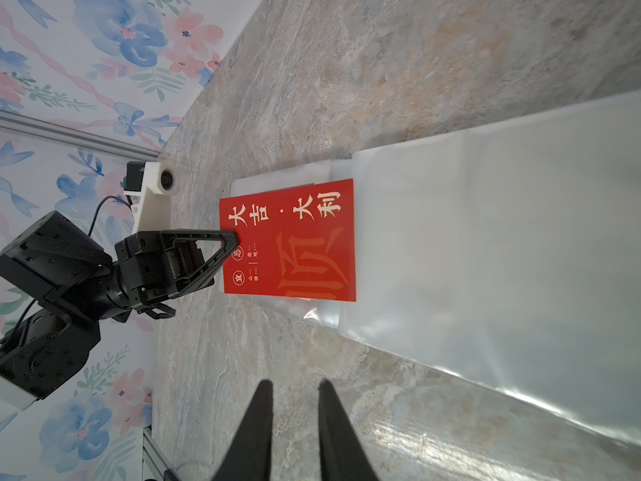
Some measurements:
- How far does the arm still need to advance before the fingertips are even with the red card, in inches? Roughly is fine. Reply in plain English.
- The axial distance from the jaws to the red card is 6 inches.
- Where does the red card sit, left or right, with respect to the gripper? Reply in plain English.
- The side of the gripper that the red card is on is the left.
